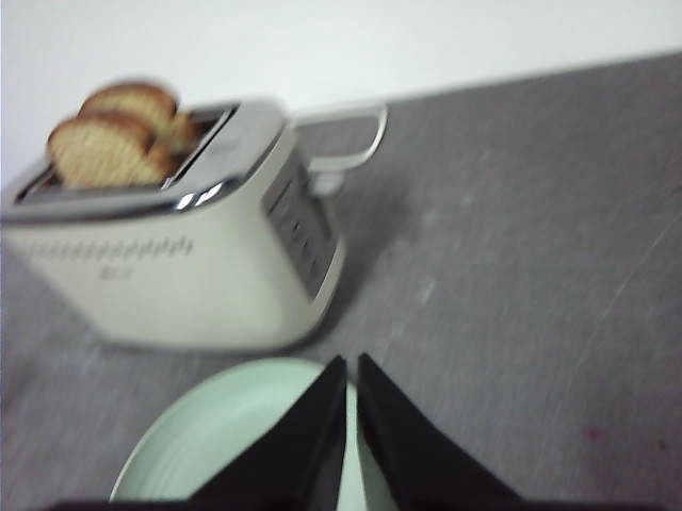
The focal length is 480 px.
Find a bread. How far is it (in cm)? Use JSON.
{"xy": [98, 149], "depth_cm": 34.5}
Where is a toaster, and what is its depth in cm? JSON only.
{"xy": [218, 258], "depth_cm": 33.1}
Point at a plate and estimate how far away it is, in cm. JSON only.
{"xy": [230, 409], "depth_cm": 38.1}
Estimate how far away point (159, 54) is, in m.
0.745
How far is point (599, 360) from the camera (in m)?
0.337
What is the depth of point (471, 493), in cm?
6.7
